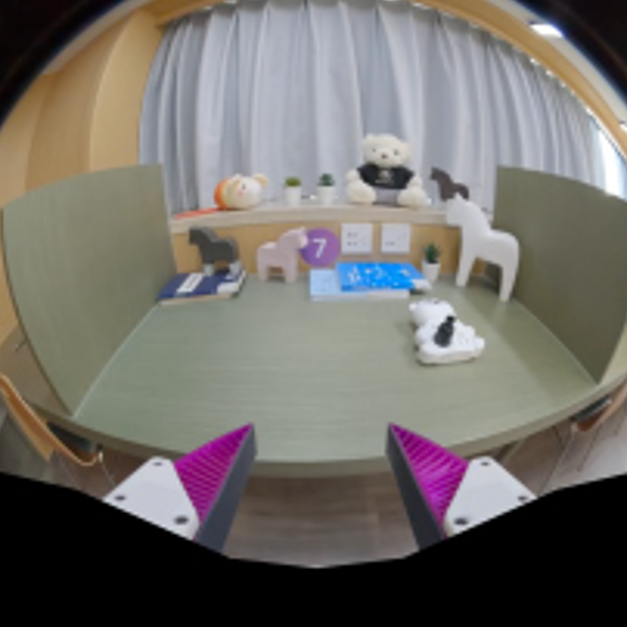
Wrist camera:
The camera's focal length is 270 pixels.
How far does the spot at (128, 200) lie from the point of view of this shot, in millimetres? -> 497 mm.
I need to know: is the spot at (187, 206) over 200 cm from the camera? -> No.
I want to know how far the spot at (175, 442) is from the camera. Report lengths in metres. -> 0.306 m.
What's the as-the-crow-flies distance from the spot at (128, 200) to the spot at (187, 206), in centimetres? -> 61.6 cm.
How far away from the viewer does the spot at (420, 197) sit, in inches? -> 27.6 in.
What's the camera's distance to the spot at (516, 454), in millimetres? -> 866 mm.
